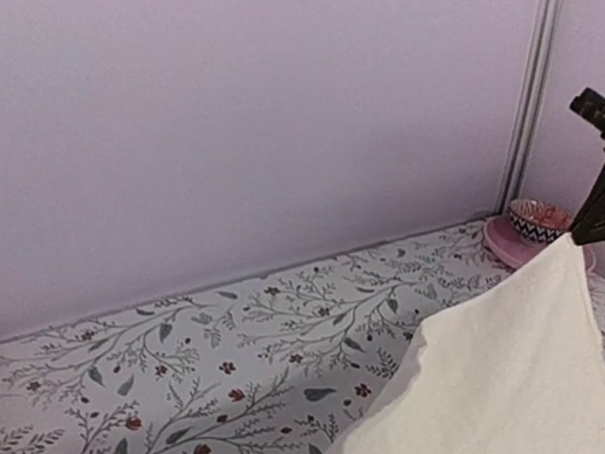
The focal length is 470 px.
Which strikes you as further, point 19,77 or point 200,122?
point 200,122

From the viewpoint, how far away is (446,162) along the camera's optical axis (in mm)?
748

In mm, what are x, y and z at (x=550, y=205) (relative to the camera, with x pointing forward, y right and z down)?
(761, 445, -45)

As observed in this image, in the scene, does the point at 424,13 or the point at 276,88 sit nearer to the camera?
the point at 276,88

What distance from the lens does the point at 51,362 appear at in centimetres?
45.3

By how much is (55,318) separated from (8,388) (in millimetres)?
119

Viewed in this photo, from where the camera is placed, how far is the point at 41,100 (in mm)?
417

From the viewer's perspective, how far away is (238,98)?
52.7 centimetres

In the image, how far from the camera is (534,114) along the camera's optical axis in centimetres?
78.6

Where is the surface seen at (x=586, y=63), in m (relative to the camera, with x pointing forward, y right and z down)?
(0.674, 0.482, -0.293)

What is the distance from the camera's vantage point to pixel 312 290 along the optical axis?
603 mm

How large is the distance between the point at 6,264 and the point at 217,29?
350 mm

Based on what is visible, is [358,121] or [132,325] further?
[358,121]

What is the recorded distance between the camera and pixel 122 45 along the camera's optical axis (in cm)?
43.6

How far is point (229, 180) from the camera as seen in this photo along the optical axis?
56.8 centimetres

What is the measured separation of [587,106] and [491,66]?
452 millimetres

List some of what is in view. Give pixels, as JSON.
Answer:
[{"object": "towel", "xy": [519, 394]}]

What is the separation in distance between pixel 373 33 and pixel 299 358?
1.358 ft
